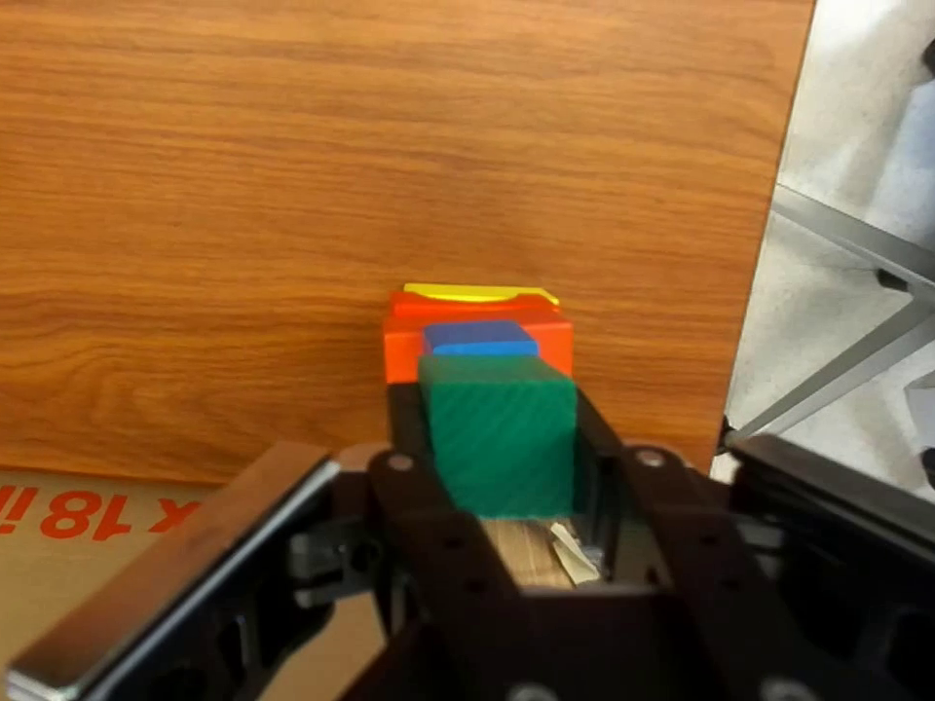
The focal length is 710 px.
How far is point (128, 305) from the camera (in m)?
0.327
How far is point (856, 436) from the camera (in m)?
1.212
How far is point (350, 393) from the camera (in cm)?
33.8
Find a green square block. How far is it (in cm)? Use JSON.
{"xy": [499, 397], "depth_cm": 15.5}
